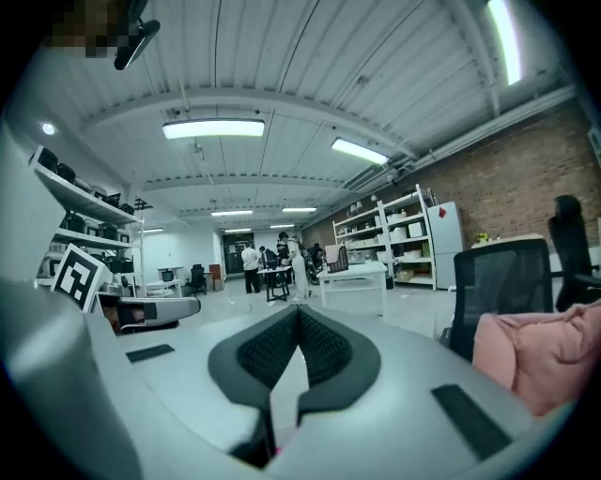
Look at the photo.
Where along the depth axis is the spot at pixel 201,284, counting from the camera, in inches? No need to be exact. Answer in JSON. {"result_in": 162}
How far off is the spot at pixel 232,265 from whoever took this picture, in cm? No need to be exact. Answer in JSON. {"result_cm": 522}
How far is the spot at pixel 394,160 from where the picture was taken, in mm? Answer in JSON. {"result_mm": 2651}
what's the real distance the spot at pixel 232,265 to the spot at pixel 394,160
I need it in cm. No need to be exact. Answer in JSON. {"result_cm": 621}
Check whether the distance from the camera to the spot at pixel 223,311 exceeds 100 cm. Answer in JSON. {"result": true}
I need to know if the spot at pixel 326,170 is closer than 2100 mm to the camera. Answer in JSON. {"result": false}
